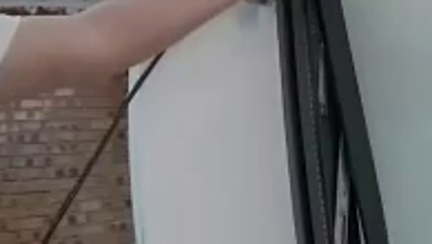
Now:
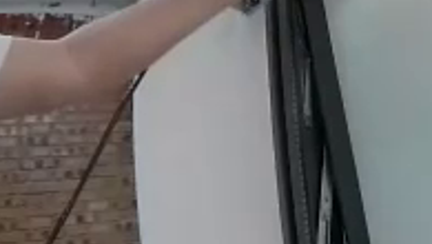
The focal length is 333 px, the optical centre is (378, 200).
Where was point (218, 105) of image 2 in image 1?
[226, 91]
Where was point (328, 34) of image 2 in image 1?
[343, 19]
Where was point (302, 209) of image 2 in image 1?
[319, 204]
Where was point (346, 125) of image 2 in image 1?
[363, 114]
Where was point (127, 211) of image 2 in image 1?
[121, 212]
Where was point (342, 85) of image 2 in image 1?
[358, 72]
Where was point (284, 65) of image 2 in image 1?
[297, 49]
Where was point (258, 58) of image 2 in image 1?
[268, 43]
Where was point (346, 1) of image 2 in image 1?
out of view
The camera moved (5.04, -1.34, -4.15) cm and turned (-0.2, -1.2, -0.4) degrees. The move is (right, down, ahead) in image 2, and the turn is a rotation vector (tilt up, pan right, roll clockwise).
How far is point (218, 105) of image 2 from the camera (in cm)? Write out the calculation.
In image 1: (226, 91)
Lens distortion: too large to triangulate
Depth ~ 58.6 cm
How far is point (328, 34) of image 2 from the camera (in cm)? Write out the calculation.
In image 1: (343, 19)
Lens distortion: too large to triangulate
Depth ~ 65.6 cm
